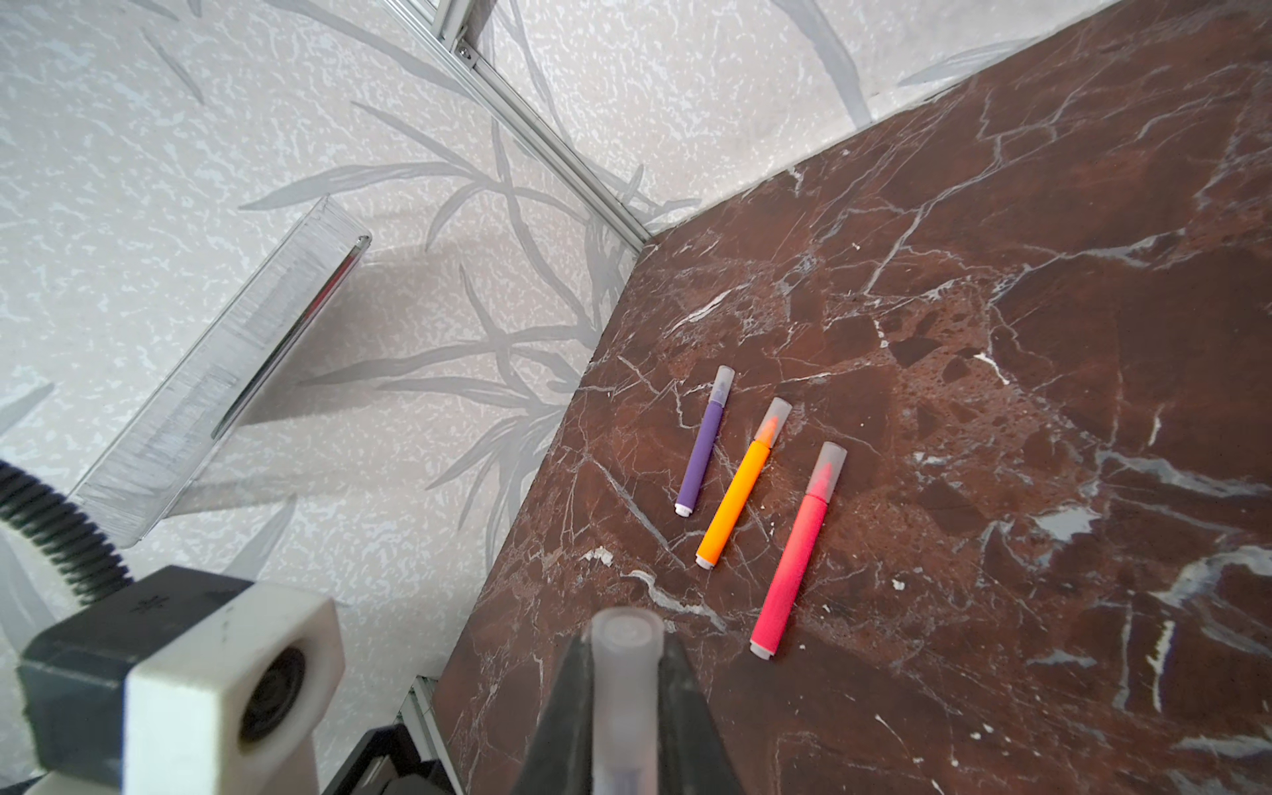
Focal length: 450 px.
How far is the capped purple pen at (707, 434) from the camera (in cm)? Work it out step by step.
Actual span ≈ 13.7 cm
Edges: (681, 516), (729, 367)
Apparent span = √((729 − 681)² + (516 − 367)²) = 157 px
Distance from the camera = focal length × actual span ÷ apparent span = 450 × 13.7 ÷ 157 = 39.3 cm
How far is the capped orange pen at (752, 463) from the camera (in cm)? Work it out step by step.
Actual span ≈ 13.6 cm
Edges: (702, 567), (783, 400)
Apparent span = √((783 − 702)² + (567 − 400)²) = 186 px
Distance from the camera = focal length × actual span ÷ apparent span = 450 × 13.6 ÷ 186 = 32.9 cm
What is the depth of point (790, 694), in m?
0.258
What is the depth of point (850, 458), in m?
0.300
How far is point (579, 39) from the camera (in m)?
0.558
